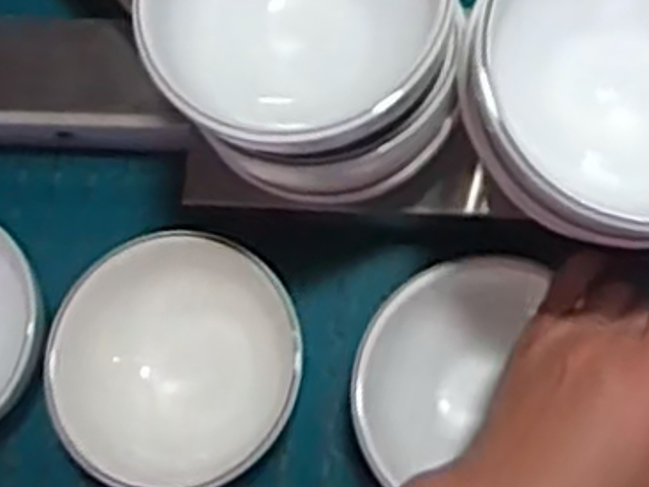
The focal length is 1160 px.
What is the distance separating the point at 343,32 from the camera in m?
0.450

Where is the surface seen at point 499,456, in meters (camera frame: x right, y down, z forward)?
(0.064, 0.077, 0.425)

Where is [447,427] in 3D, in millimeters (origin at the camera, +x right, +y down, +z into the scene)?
(54, 81, 515)

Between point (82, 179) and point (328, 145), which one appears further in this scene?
point (82, 179)

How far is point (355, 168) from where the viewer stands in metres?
0.456

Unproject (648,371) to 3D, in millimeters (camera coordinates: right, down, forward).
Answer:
(118, 47, 424)

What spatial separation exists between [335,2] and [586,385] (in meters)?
0.173

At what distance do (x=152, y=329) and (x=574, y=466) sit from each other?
21.5cm

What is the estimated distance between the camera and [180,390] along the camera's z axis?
1.804 ft

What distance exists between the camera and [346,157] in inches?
17.50

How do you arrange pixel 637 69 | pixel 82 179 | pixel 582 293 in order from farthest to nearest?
pixel 82 179 > pixel 582 293 > pixel 637 69

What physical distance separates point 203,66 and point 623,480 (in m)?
0.216

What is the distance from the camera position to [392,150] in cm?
45.1

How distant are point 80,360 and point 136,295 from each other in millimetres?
38

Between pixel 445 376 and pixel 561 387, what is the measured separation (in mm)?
99

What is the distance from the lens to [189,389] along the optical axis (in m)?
0.551

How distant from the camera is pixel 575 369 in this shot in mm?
431

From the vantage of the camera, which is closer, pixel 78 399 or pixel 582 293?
pixel 582 293

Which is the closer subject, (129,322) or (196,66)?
(196,66)

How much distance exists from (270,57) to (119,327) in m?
0.159

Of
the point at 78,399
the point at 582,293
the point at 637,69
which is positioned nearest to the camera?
the point at 637,69

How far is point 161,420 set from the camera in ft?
1.800

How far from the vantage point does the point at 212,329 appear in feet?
1.805
